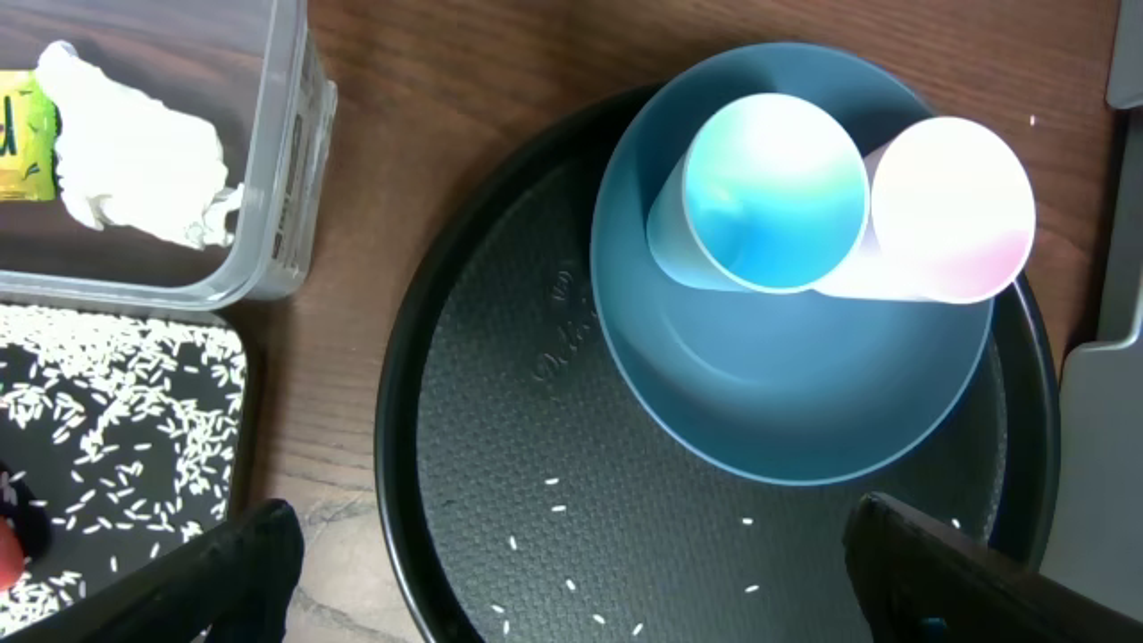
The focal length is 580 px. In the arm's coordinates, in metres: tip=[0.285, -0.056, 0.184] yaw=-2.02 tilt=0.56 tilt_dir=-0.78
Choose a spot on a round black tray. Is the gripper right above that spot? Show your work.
Round black tray: pixel (509, 411)
Going straight down, the gripper lands at: (495, 417)
Offset right in the image ≈ 0.007 m
Offset up in the image ≈ 0.003 m
Image right, in the arm's axes = (cos(yaw), sin(yaw)) = (cos(-2.02), sin(-2.02)) = (-0.434, -0.901)
Image up, in the arm's axes = (-sin(yaw), cos(yaw)) = (0.901, -0.434)
Move = offset right × image right + offset up × image up = 0.007 × (-0.434, -0.901) + 0.003 × (0.901, -0.434) = (0.000, -0.008) m
Target = tip + move = (0.285, -0.056) + (0.000, -0.008) = (0.285, -0.064) m
Length of the move = √(0.000² + (-0.008)²) = 0.008 m
Lined up (within 0.02 m)? 0.008 < 0.02, so yes
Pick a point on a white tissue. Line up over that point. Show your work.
White tissue: pixel (140, 170)
Going straight down, the gripper lands at: (495, 417)
Offset right in the image ≈ -0.147 m
Offset up in the image ≈ 0.103 m
Image right, in the arm's axes = (cos(yaw), sin(yaw)) = (cos(-2.02), sin(-2.02)) = (-0.434, -0.901)
Image up, in the arm's axes = (-sin(yaw), cos(yaw)) = (0.901, -0.434)
Move = offset right × image right + offset up × image up = -0.147 × (-0.434, -0.901) + 0.103 × (0.901, -0.434) = (0.157, 0.088) m
Target = tip + move = (0.285, -0.056) + (0.157, 0.088) = (0.442, 0.032) m
Length of the move = √(0.157² + 0.088²) = 0.180 m
Lined up before the move (within 0.02 m)? 0.180 ≥ 0.02, so no
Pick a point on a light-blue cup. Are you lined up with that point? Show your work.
Light-blue cup: pixel (759, 211)
Going straight down, the gripper lands at: (495, 417)
Offset right in the image ≈ 0.117 m
Offset up in the image ≈ 0.098 m
Image right, in the arm's axes = (cos(yaw), sin(yaw)) = (cos(-2.02), sin(-2.02)) = (-0.434, -0.901)
Image up, in the arm's axes = (-sin(yaw), cos(yaw)) = (0.901, -0.434)
Move = offset right × image right + offset up × image up = 0.117 × (-0.434, -0.901) + 0.098 × (0.901, -0.434) = (0.038, -0.148) m
Target = tip + move = (0.285, -0.056) + (0.038, -0.148) = (0.323, -0.204) m
Length of the move = √(0.038² + (-0.148)²) = 0.153 m
Lined up (within 0.02 m)? 0.153 ≥ 0.02, so no
